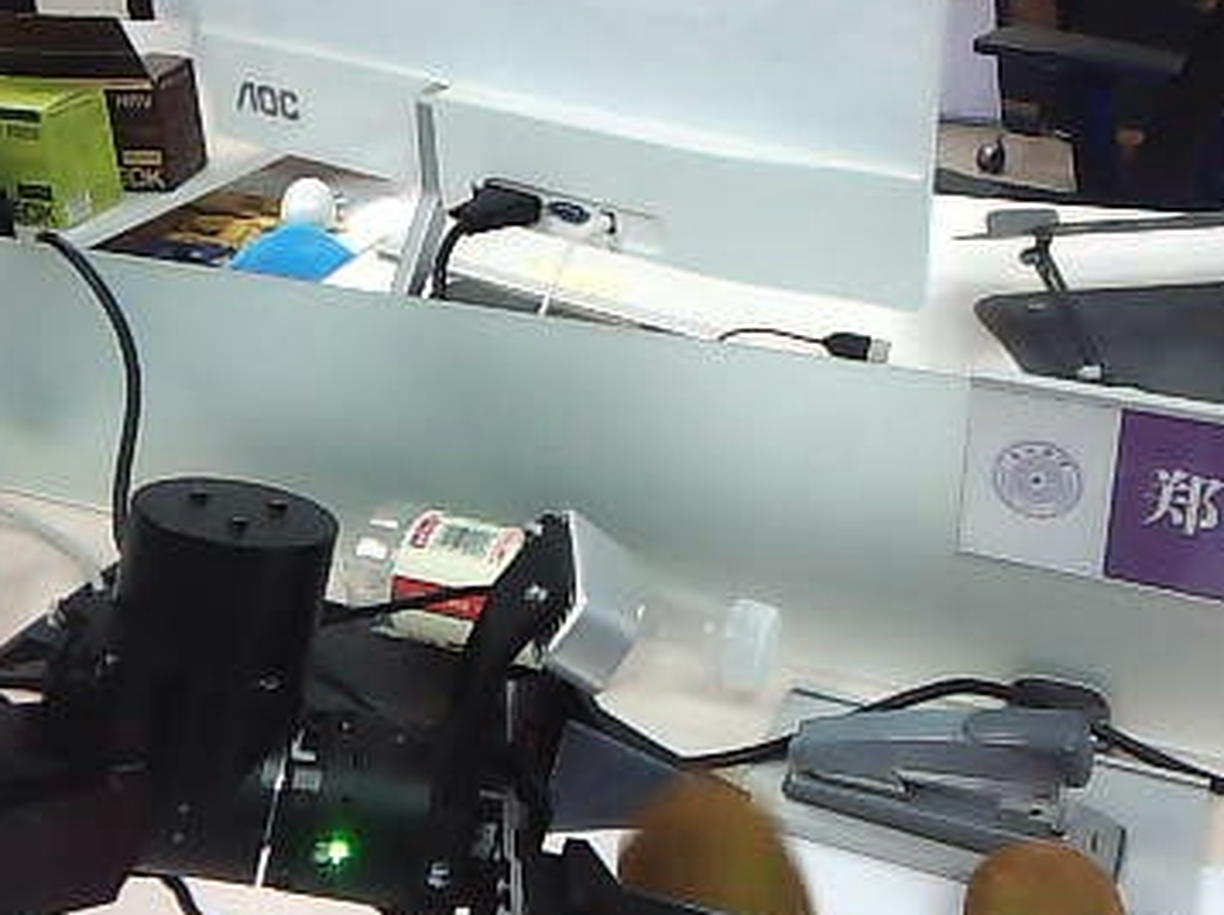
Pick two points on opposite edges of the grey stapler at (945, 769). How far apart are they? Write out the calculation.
Actual size ≈ 11.1 cm
Edge pixels: (793, 746), (1074, 789)
Size in the image = √((1074 - 793)² + (789 - 746)²) = 284 px
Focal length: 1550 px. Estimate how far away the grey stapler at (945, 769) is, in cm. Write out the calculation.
Depth = focal length · actual size / size in the image = 1550 · 11.1 / 284 = 60.6 cm
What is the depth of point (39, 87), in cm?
109.4
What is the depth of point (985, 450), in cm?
65.1
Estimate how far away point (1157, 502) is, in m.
0.629
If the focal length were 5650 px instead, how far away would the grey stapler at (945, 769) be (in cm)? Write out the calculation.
Depth = focal length · actual size / size in the image = 5650 · 11.1 / 284 = 220.8 cm
